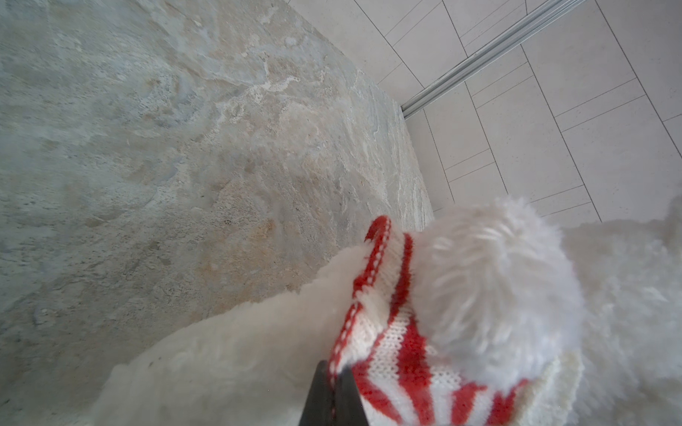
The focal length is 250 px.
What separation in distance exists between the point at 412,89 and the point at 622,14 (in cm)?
42.3

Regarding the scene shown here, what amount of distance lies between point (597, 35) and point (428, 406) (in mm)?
833

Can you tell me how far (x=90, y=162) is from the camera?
0.16 metres

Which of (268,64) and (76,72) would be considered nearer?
(76,72)

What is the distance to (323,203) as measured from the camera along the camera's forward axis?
1.109 feet

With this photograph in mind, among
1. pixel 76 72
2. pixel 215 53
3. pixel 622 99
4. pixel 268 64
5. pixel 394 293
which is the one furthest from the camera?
pixel 622 99

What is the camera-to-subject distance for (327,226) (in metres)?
0.33

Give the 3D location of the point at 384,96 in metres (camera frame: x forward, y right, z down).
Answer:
(0.689, 0.113, -0.287)

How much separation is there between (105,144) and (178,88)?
87 millimetres

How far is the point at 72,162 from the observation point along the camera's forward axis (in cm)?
15.6

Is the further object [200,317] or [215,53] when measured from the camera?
[215,53]

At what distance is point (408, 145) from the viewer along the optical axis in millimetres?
724

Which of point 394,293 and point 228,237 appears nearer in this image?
point 394,293

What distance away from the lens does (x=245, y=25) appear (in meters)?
0.34

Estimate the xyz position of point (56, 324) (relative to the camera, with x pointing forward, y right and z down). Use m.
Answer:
(0.125, -0.154, 0.056)

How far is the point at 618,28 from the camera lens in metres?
0.57

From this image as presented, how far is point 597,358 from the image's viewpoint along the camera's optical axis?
4.22 inches

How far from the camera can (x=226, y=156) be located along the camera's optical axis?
246mm

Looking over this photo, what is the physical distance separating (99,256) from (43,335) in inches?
1.76

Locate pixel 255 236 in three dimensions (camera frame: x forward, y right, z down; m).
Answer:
(0.239, -0.084, 0.022)

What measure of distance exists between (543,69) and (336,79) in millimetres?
518

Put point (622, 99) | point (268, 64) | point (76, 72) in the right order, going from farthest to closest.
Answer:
1. point (622, 99)
2. point (268, 64)
3. point (76, 72)

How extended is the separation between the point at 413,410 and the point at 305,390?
0.04m
